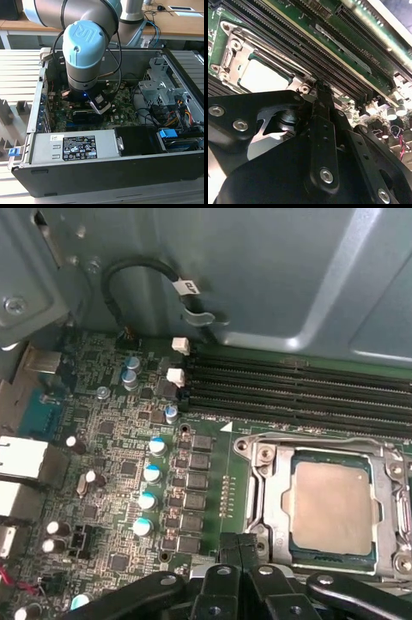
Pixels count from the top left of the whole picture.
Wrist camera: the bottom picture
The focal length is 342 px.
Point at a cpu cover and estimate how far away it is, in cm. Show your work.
Location: (333, 448)
Edge pixels: (246, 508), (411, 518)
Apparent size = √((411 - 246)² + (518 - 508)²) = 165 px
True size ≈ 8.3 cm
Distance = focal length · true size / apparent size = 342 · 8.3 / 165 = 17.2 cm
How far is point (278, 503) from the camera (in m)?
0.169
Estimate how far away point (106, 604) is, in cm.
9.0
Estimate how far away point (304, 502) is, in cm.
16.9
